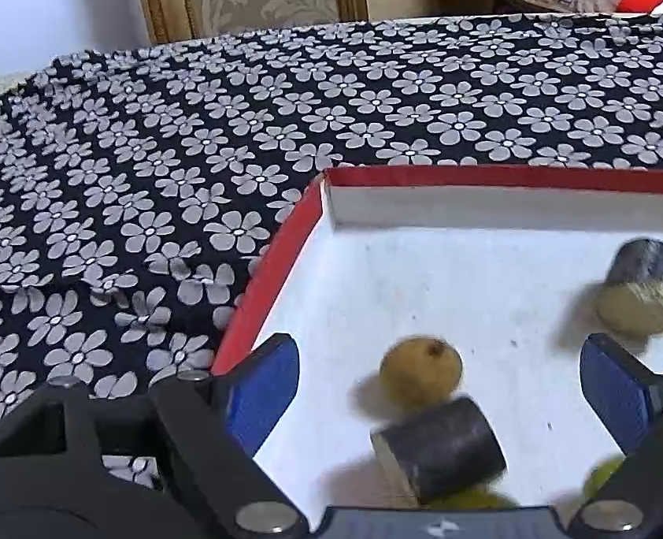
[request] Depth check: is point (70,281) in front of point (227,460) from the camera's point of view? Reply YES or NO.
[reply] NO
[request] Okay, how far behind point (568,320) does point (227,113) sit?
[reply] Around 0.221 metres deeper.
[request] How much is the distance from point (227,113) to point (141,151)?
[reply] Estimated: 0.077 metres.
[request] Point (465,210) is less than 0.69 metres from camera, true? Reply YES or NO.
[reply] YES
[request] Give the depth of point (141,151) relative to the camera.
[reply] Looks like 0.436 metres.
